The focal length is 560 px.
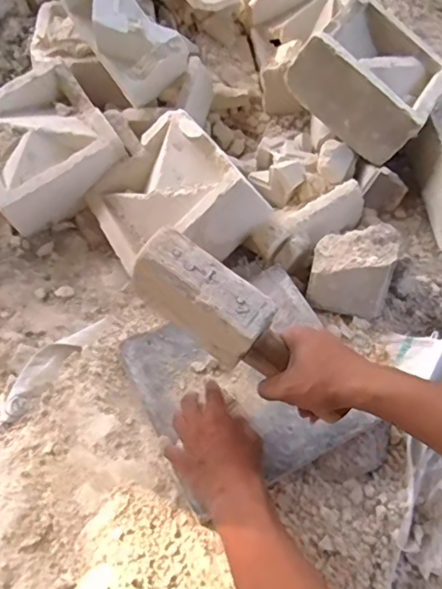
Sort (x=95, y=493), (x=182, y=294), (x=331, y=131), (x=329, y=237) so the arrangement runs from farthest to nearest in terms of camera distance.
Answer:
(x=331, y=131) > (x=329, y=237) > (x=95, y=493) > (x=182, y=294)

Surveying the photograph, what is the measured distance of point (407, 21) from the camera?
42.92 inches

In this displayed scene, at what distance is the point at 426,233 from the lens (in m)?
0.86

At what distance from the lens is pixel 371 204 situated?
0.86 m

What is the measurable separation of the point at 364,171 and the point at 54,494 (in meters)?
0.64

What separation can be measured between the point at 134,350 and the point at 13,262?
274 mm

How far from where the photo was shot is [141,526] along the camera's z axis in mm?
586

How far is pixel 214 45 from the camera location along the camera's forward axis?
3.491 ft

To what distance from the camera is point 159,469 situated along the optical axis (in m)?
0.62

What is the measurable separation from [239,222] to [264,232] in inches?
1.61

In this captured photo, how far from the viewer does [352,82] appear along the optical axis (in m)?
0.79

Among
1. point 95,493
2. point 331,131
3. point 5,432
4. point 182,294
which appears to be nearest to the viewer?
point 182,294

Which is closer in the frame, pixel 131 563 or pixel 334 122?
pixel 131 563

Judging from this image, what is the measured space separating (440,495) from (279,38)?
82.8 centimetres

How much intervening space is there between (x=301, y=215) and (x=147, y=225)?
0.22 metres

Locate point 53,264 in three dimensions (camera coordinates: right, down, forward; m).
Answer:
(-0.254, -0.044, 0.859)

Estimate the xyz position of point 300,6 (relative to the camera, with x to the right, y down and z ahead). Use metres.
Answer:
(0.144, -0.518, 1.019)

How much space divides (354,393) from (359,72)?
503mm

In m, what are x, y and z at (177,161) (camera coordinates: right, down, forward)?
(-0.060, -0.188, 0.798)

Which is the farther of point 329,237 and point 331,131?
point 331,131

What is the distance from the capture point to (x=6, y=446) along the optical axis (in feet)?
2.25

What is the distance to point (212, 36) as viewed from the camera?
1056 millimetres

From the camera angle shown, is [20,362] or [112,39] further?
[112,39]
